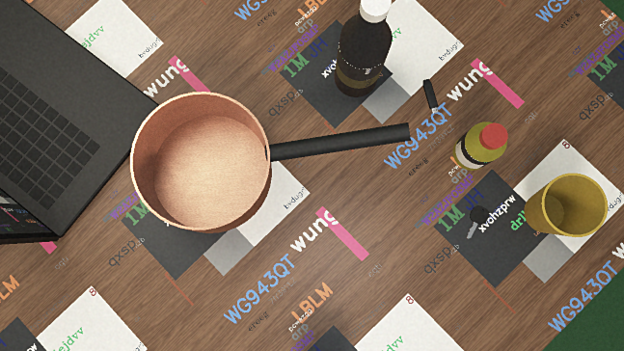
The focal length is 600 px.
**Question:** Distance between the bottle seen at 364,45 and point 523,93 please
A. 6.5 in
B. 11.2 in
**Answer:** B. 11.2 in

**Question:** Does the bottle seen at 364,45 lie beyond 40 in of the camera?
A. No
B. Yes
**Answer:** A. No

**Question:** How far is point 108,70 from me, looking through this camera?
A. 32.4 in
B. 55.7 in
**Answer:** A. 32.4 in

